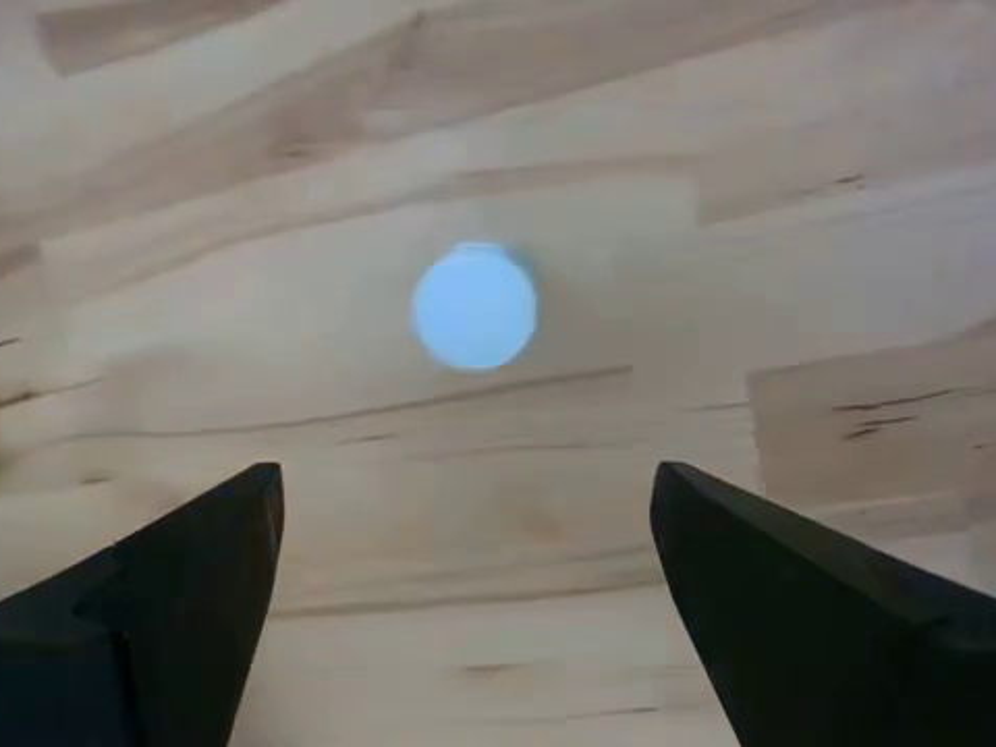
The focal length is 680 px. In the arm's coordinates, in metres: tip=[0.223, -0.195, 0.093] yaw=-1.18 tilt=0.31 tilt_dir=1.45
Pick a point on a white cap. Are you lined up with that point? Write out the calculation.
White cap: pixel (476, 293)
Going straight down, the gripper lands at: (531, 371)
Gap right in the image ~ -0.007 m
Gap up in the image ~ 0.028 m
Image right, in the arm's axes = (cos(yaw), sin(yaw)) = (cos(-1.18), sin(-1.18)) = (0.381, -0.925)
Image up, in the arm's axes = (-sin(yaw), cos(yaw)) = (0.925, 0.381)
Move = gap right * image right + gap up * image up = -0.007 * (0.381, -0.925) + 0.028 * (0.925, 0.381) = (0.023, 0.017) m
Goal = tip + move = (0.223, -0.195) + (0.023, 0.017) = (0.246, -0.178) m
Distance to move = sqrt(0.023**2 + 0.017**2) = 0.029 m
Lined up (within 0.02 m)? 0.029 >= 0.02, so no
